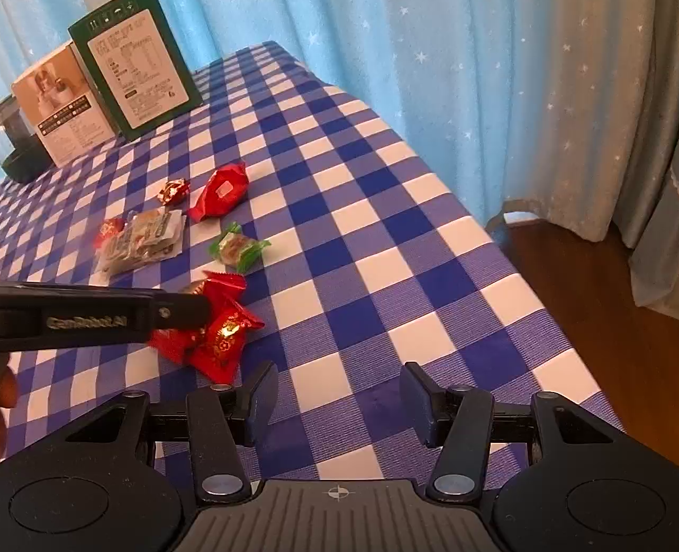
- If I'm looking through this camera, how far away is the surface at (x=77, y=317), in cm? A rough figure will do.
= 12
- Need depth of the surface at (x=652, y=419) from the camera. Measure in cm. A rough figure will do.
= 73
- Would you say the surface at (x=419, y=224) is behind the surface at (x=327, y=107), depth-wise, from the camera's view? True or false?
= False
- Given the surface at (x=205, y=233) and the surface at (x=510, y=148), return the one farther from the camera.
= surface at (x=510, y=148)
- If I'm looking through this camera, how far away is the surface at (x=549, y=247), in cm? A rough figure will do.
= 115
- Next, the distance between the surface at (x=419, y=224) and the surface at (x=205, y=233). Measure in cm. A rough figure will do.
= 17
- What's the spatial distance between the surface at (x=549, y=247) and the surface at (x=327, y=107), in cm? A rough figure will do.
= 102
